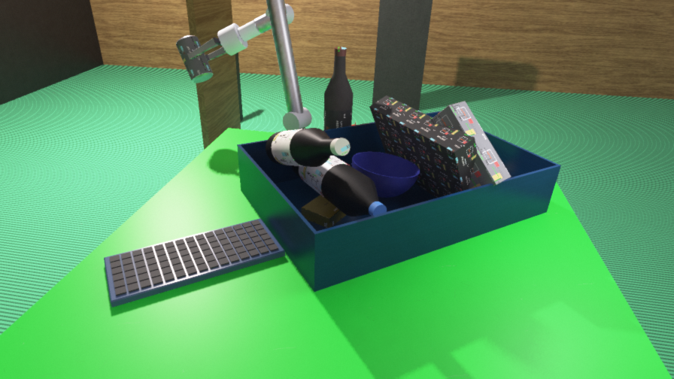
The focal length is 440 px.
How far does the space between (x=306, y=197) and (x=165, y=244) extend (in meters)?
0.337

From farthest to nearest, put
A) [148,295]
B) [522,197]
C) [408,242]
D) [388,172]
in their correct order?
[388,172]
[522,197]
[408,242]
[148,295]

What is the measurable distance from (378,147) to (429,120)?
279mm

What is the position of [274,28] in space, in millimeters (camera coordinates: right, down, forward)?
(-153, -398, 1083)

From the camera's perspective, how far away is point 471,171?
895mm

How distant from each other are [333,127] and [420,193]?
0.290 metres

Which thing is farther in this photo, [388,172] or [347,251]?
[388,172]

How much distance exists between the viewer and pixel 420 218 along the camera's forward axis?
0.805m

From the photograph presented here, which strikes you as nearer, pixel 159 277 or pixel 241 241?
pixel 159 277

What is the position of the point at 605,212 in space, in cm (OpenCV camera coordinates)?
(138.2, 11.8, 225.6)

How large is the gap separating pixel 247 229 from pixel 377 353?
1.228ft

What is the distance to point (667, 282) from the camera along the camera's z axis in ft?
5.837

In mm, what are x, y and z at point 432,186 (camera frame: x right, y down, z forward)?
(225, -6, 1030)

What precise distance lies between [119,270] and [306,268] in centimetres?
32.3

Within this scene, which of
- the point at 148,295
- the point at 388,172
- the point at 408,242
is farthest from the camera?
the point at 388,172

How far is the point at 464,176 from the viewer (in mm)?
891

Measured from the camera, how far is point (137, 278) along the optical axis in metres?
0.748

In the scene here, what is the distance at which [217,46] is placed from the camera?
2381 millimetres

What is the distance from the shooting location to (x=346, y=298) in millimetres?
742

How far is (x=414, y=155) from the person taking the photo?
101.3 centimetres

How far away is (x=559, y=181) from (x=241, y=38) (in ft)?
6.793

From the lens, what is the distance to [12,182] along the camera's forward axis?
2324 millimetres
